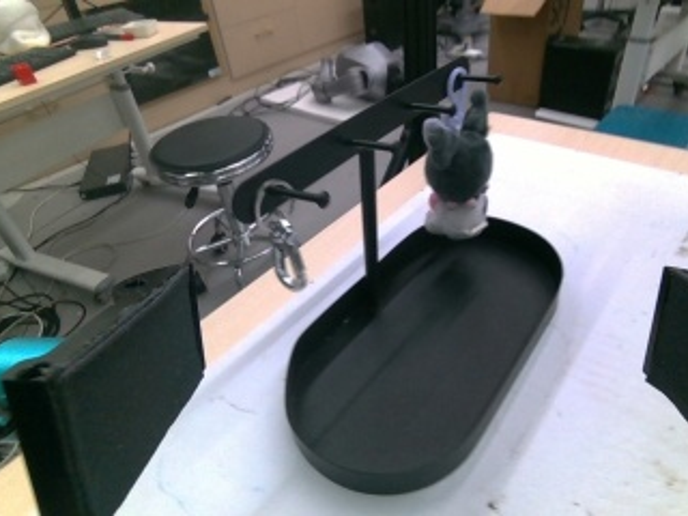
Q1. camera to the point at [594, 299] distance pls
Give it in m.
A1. 0.404 m

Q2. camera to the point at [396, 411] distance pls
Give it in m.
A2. 0.344 m

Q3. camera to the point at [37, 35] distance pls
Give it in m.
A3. 1.395 m

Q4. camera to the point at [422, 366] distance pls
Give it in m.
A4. 0.372 m

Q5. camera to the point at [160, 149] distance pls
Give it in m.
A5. 1.221 m

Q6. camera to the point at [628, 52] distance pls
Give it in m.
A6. 1.700 m

